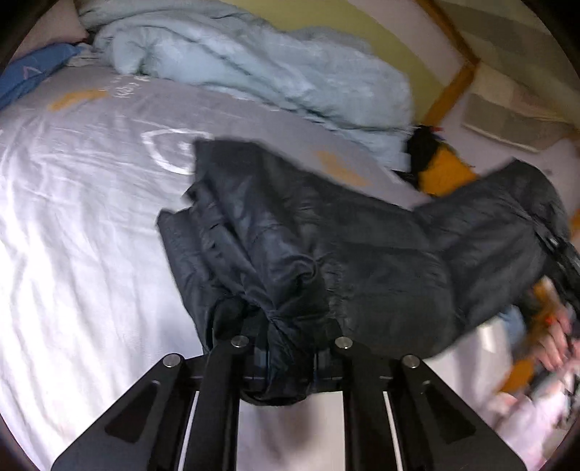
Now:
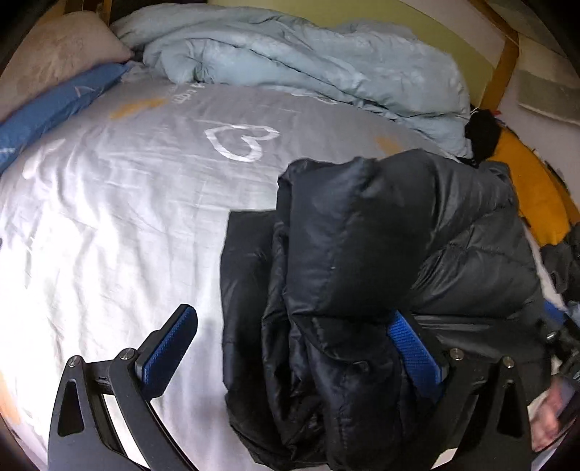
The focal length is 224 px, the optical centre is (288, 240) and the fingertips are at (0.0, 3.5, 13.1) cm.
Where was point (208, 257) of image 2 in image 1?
[150, 291]
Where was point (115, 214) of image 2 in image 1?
[46, 237]
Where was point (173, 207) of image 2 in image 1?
[108, 230]
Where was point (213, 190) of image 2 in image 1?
[149, 209]
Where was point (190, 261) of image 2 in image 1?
[132, 297]
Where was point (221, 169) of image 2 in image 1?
[158, 182]
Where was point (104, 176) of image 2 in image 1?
[35, 185]
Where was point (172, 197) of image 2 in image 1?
[106, 217]
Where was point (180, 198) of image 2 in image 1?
[114, 218]
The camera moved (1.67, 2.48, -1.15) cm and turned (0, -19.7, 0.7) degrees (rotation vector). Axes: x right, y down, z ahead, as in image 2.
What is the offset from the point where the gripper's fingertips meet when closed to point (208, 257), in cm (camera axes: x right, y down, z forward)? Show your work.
Match in image 1: (150, 291)
Lens distortion: too large to triangulate
Estimated depth ~ 17.0 cm
Right of the camera ~ -6.3 cm
Down from the camera ~ 1.3 cm
From the fingertips = (right, down, depth) - fingertips = (-6.3, 1.3, 17.0) - (0.0, 3.5, 13.1) = (-6.3, -2.2, 3.9) cm
Is that point where the fingertips would close? no
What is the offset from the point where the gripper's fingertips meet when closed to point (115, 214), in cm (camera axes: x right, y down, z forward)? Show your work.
Match in image 1: (46, 237)
Lens distortion: too large to triangulate
Estimated depth ~ 16.6 cm
Right of the camera ~ -16.6 cm
Down from the camera ~ -2.6 cm
From the fingertips = (right, down, depth) - fingertips = (-16.6, -2.6, 16.6) - (0.0, 3.5, 13.1) = (-16.6, -6.1, 3.5) cm
Is that point where the fingertips would close? no
